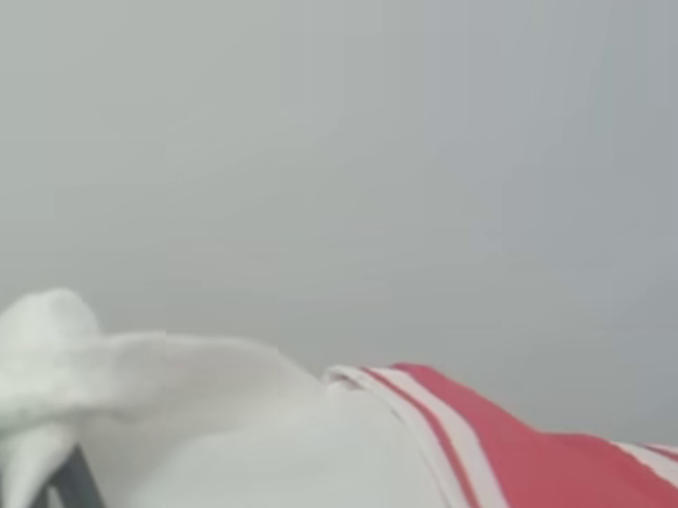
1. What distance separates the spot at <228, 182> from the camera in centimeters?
49.0 centimeters
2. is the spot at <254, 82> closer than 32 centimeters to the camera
no
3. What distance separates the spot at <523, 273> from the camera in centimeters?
60.1 centimeters
